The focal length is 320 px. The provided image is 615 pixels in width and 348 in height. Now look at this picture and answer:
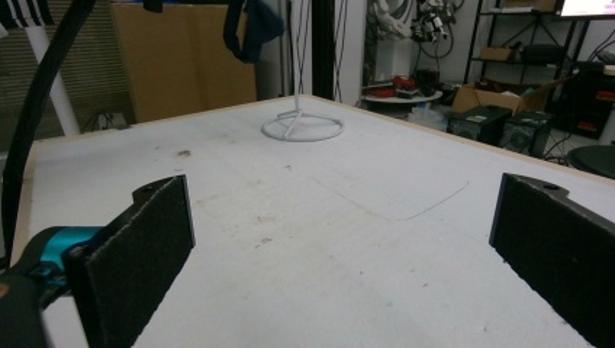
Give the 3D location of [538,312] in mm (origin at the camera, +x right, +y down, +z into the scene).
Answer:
(147, 89, 199)

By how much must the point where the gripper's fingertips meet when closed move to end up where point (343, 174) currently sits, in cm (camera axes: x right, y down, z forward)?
(3.3, -0.5, 26.4)

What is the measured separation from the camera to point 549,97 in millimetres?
2371

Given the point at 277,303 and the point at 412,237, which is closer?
the point at 277,303

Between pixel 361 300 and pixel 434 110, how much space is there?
305.9cm

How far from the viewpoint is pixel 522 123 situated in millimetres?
1532

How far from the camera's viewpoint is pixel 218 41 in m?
1.783

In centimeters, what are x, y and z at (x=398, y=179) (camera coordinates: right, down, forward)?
(10.4, 0.7, 36.4)

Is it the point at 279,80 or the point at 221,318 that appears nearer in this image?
the point at 221,318

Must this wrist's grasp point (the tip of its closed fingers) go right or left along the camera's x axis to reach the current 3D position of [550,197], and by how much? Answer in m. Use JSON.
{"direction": "right", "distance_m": 0.048}

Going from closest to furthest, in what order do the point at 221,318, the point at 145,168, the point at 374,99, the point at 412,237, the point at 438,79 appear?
the point at 221,318, the point at 412,237, the point at 145,168, the point at 374,99, the point at 438,79

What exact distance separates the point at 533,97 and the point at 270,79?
6.244 feet

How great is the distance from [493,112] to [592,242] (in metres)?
1.856

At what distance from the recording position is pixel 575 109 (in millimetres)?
2258

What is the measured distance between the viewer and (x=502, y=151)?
43.3 centimetres

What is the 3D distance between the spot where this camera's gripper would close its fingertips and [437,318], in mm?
139

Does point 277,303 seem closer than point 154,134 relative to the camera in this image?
Yes

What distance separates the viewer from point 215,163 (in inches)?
16.29

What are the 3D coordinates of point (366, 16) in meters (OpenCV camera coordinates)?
(0.492, -1.322, 2.651)

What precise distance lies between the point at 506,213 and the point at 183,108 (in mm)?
1955

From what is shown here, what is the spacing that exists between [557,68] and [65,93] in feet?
11.600

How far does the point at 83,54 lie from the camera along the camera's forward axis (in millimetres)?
2200

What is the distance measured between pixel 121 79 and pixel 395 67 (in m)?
2.426

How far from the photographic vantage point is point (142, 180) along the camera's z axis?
0.372 meters

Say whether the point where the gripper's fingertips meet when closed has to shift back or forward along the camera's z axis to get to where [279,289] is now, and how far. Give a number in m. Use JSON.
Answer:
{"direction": "forward", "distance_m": 0.107}

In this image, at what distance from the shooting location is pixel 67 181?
0.372 metres

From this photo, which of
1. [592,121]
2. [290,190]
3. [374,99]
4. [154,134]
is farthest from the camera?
[374,99]
